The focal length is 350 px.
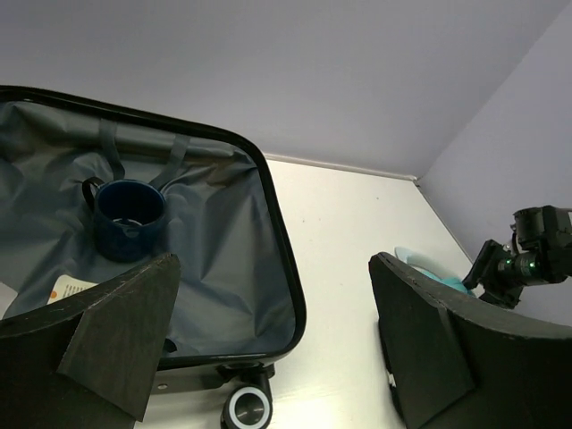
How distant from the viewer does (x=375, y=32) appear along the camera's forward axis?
69.4 cm

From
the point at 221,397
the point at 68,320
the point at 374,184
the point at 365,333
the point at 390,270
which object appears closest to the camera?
the point at 68,320

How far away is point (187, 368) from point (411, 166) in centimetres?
91.5

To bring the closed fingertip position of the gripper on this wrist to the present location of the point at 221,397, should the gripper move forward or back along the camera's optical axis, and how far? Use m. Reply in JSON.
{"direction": "forward", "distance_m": 0.280}

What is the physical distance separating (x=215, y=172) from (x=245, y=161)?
2.37 inches

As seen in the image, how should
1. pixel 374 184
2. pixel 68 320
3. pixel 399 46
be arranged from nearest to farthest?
1. pixel 68 320
2. pixel 399 46
3. pixel 374 184

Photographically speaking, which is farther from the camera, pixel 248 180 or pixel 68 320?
pixel 248 180

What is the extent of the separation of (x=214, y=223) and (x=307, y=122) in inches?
14.80

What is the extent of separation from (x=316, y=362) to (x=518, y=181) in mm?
677

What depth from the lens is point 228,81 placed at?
696mm

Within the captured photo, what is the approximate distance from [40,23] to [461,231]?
3.350ft

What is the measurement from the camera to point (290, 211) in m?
0.730

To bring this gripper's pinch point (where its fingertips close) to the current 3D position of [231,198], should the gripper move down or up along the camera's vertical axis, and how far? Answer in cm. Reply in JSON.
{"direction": "up", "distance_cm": 5.2}

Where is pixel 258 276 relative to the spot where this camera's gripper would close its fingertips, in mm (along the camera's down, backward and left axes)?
(68, -366, 38)

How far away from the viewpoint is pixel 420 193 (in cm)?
103.6

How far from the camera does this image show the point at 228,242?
0.549m

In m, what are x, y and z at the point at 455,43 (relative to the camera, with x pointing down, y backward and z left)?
(-0.385, -0.757, -0.365)

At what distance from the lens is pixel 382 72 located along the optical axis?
77.1 centimetres

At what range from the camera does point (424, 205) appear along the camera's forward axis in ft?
3.251

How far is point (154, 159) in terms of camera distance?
0.595m

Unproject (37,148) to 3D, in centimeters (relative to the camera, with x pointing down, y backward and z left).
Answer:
(-10.7, -52.2, 37.9)

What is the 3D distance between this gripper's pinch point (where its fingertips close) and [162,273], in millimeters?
46

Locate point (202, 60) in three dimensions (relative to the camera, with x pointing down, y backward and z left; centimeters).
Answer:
(-29.7, -64.9, 16.1)

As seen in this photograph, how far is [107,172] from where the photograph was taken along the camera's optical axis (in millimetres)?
548

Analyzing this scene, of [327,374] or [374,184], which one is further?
[374,184]

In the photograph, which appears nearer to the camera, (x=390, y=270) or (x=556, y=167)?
(x=390, y=270)

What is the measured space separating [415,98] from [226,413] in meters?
0.790
